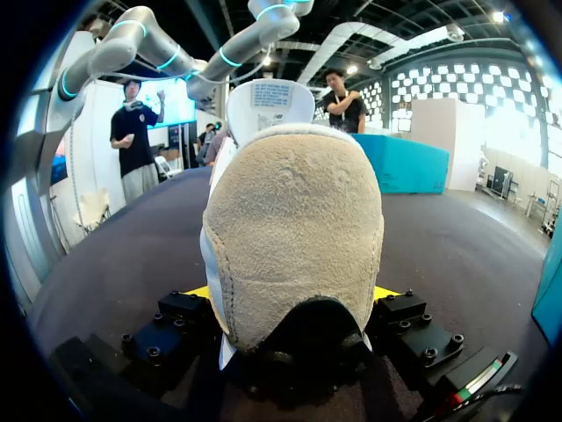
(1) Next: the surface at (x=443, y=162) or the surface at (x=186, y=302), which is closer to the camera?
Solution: surface at (x=186, y=302)
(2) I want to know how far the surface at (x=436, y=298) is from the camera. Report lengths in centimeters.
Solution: 11.8
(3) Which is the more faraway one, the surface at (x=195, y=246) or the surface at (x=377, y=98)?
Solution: surface at (x=377, y=98)
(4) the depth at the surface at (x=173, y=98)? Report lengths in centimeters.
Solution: 148.4
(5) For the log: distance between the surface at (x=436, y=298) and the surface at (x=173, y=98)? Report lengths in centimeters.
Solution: 250.8
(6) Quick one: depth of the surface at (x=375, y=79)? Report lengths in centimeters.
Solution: 466.2
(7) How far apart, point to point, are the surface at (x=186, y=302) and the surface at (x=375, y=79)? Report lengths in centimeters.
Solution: 724.7
